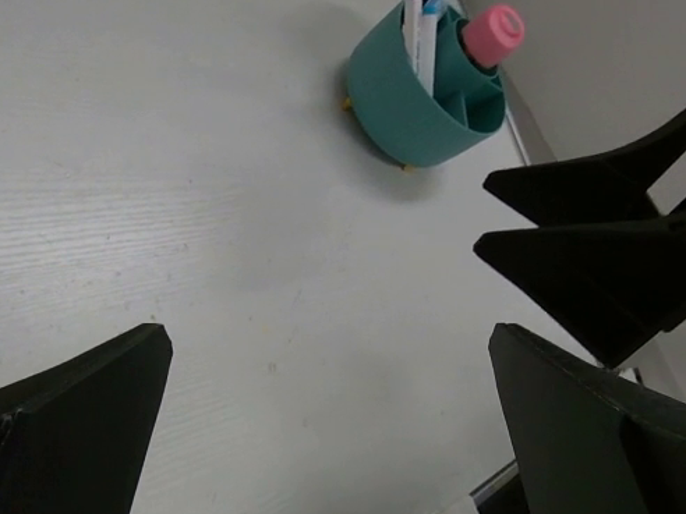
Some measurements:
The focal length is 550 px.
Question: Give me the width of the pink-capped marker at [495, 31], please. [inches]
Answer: 2.1 in.

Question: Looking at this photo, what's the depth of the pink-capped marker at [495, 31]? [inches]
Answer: 17.7 in.

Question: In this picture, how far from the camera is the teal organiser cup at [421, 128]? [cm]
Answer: 48.6 cm.

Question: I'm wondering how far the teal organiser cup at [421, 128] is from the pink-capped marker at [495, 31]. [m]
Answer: 0.099 m.

